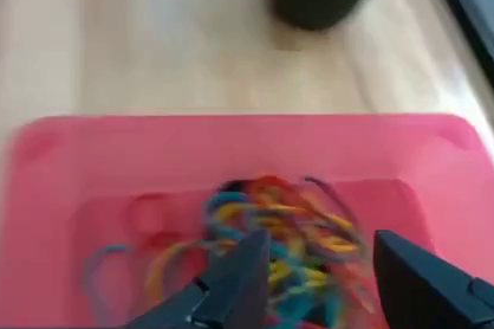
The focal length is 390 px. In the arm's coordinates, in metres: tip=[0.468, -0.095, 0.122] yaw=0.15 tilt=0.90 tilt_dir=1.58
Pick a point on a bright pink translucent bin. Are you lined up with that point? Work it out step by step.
Bright pink translucent bin: at (404, 163)
Going straight down, the gripper lands at: (282, 313)
Gap right in the image ≈ 0.090 m
Gap up in the image ≈ 0.112 m
Image right, in the arm's axes = (cos(yaw), sin(yaw)) = (cos(0.15), sin(0.15)) = (0.989, 0.149)
Image up, in the arm's axes = (-sin(yaw), cos(yaw)) = (-0.149, 0.989)
Move = gap right · image right + gap up · image up = 0.090 · (0.989, 0.149) + 0.112 · (-0.149, 0.989) = (0.072, 0.124) m
Target = tip + move = (0.468, -0.095) + (0.072, 0.124) = (0.540, 0.029) m
Distance to move = √(0.072² + 0.124²) = 0.143 m
Lined up (within 0.02 m)? 0.143 ≥ 0.02, so no
